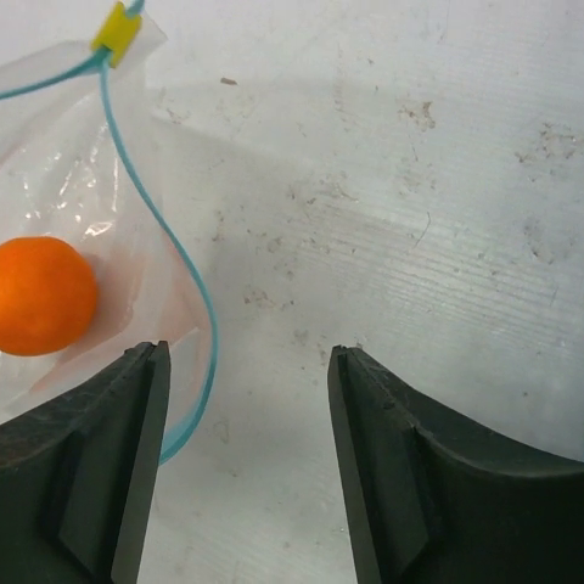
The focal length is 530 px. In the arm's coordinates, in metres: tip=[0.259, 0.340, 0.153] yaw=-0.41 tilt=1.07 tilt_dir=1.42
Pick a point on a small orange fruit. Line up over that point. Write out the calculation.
Small orange fruit: pixel (34, 282)
Spot straight below the gripper: (368, 360)
Gap right in the picture ≈ -0.175 m
Gap up in the picture ≈ 0.044 m
Picture right, in the arm's axes = (cos(yaw), sin(yaw)) = (cos(-0.41), sin(-0.41)) = (0.917, -0.399)
Picture up, in the arm's axes = (-sin(yaw), cos(yaw)) = (0.399, 0.917)
Move = gap right × picture right + gap up × picture up = -0.175 × (0.917, -0.399) + 0.044 × (0.399, 0.917) = (-0.143, 0.110) m
New position = tip + move = (0.259, 0.340) + (-0.143, 0.110) = (0.116, 0.450) m
Length of the move = √((-0.143)² + 0.110²) = 0.180 m
Lined up already (within 0.02 m)? 0.180 ≥ 0.02, so no
